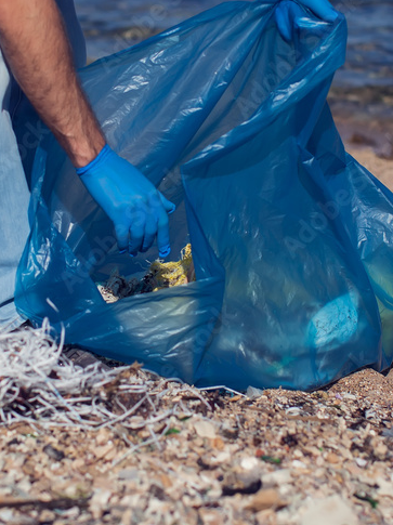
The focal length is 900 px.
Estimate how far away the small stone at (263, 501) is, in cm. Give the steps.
Endpoints: (245, 507), (286, 501)
True size: about 7.4 cm
Size in the image = sqrt((286 - 245)^2 + (507 - 501)^2) = 41 px
Distance = focal length * true size / size in the image = 900 * 7.4 / 41 = 162.4 cm
